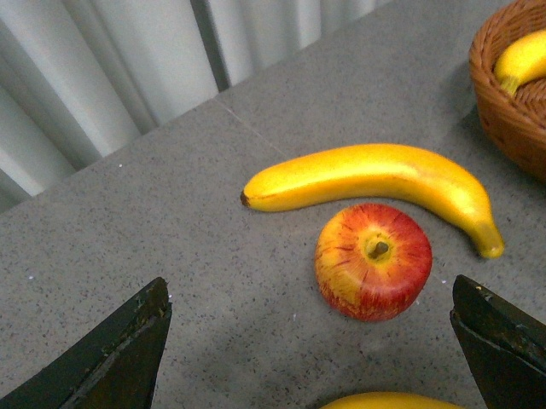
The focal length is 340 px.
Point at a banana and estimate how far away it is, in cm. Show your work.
Position in the image: (415, 175)
Edge pixels: (274, 165), (491, 210)
Apparent size = √((491 - 274)² + (210 - 165)²) = 222 px
Actual size ≈ 16.1 cm
Depth = focal length · actual size / apparent size = 340 · 16.1 / 222 = 24.7 cm
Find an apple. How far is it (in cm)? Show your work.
Position in the image: (372, 253)
Edge pixels: (343, 313), (398, 209)
Apparent size = √((398 - 343)² + (313 - 209)²) = 118 px
Actual size ≈ 7.1 cm
Depth = focal length · actual size / apparent size = 340 · 7.1 / 118 = 20.5 cm
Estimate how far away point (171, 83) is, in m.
0.39
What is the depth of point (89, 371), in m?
0.06
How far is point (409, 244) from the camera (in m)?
0.19
